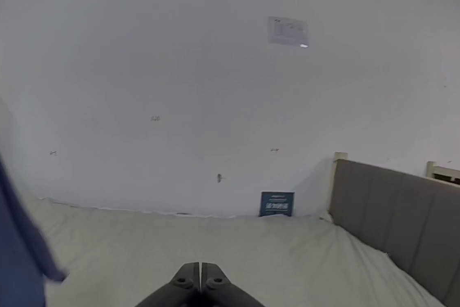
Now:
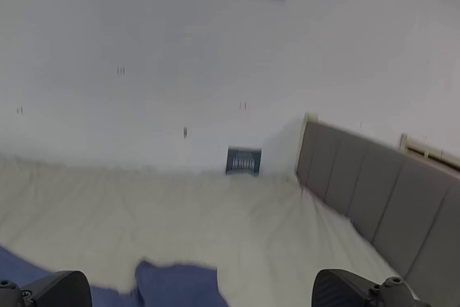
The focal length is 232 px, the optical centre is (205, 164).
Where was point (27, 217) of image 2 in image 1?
[65, 258]
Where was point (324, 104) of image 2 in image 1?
[351, 142]
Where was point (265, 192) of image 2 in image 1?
[301, 233]
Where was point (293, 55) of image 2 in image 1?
[319, 97]
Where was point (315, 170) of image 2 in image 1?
[348, 208]
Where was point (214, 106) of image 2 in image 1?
[246, 151]
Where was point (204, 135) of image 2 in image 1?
[237, 180]
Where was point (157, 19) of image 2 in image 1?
[188, 67]
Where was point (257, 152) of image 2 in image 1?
[290, 194]
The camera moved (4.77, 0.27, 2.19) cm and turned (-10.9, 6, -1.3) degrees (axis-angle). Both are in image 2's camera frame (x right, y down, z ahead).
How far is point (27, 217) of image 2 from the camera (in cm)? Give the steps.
In image 1: (65, 258)
Lens distortion: too large to triangulate
Depth ≈ 55.3 cm
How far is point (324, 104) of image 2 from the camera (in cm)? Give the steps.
In image 1: (351, 142)
Lens distortion: too large to triangulate
Depth ≈ 113.0 cm
